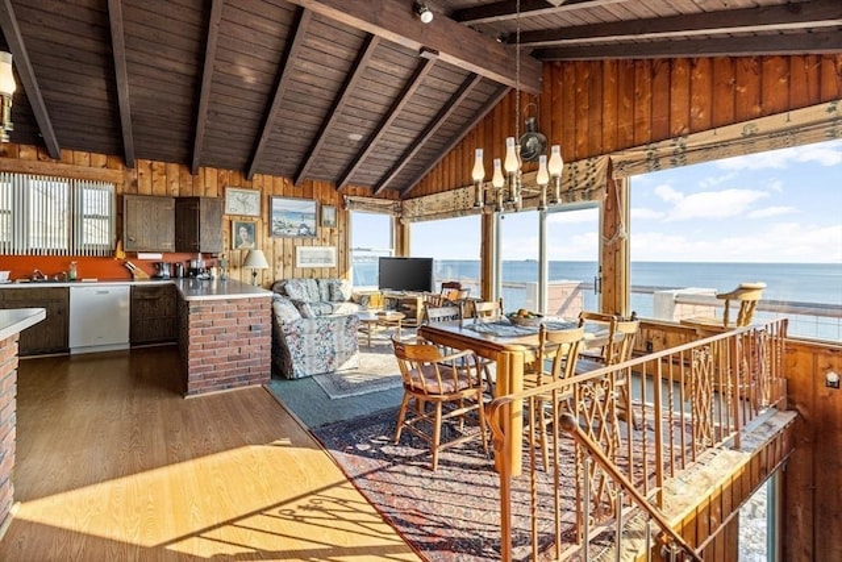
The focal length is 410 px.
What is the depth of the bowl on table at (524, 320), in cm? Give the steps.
Edges: (506, 317), (542, 317)
Real size: about 28.3 cm
Apparent size = 542 - 506 = 36 px
Depth = focal length * real size / apparent size = 410 * 28.3 / 36 = 322.3 cm
